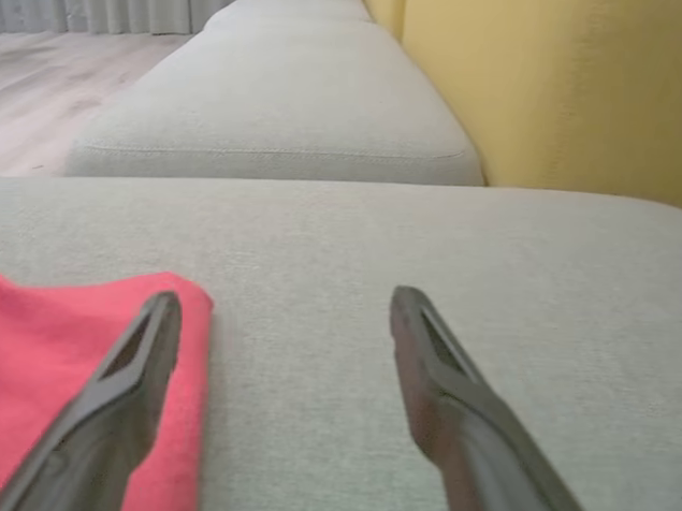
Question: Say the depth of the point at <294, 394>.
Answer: roughly 24.3 centimetres

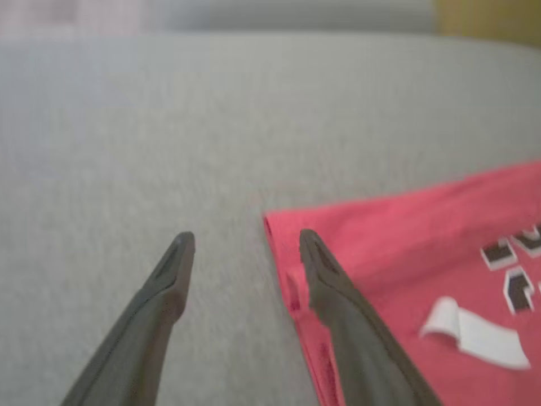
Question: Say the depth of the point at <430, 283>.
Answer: roughly 17.2 centimetres

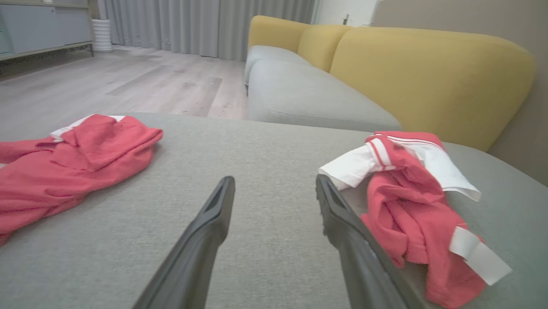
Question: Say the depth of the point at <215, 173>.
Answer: roughly 28.5 centimetres

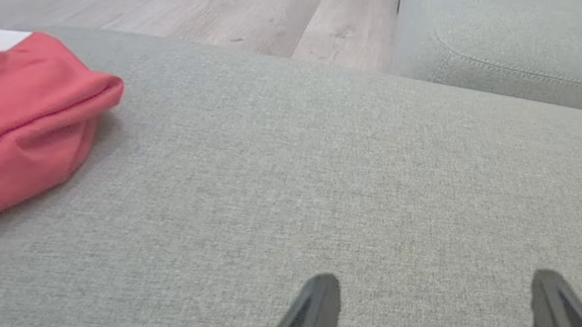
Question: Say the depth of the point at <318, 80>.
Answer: roughly 39.9 centimetres

